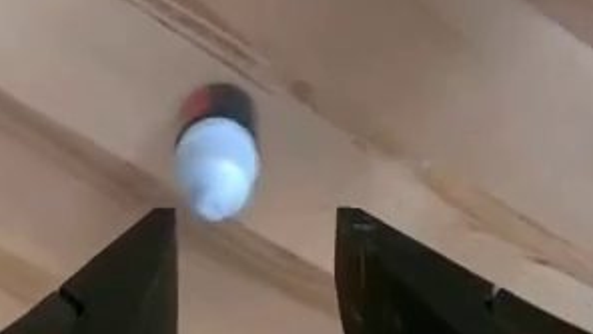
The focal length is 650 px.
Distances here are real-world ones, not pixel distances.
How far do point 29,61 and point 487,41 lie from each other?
11.3 centimetres

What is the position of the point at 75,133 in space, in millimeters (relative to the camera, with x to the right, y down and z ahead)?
(-58, -9, 165)

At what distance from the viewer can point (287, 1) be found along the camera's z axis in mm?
155

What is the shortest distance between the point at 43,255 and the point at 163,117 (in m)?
0.056

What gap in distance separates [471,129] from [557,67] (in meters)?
0.025

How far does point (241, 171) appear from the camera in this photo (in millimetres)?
135

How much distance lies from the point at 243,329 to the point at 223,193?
0.076m

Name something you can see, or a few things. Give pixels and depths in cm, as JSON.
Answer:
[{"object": "small red bottle", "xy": [213, 149], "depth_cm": 13.4}]

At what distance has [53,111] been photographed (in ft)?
0.531

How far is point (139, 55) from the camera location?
0.158 m

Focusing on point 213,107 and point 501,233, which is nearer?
point 213,107

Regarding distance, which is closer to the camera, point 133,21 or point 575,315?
point 133,21

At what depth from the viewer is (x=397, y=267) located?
0.277 feet

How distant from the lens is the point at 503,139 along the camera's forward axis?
6.87 inches

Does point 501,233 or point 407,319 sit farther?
point 501,233

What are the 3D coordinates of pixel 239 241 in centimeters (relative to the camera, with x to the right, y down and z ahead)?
(-1.6, 2.0, 18.2)

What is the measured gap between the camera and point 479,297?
0.253 ft

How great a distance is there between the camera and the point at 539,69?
6.58 inches
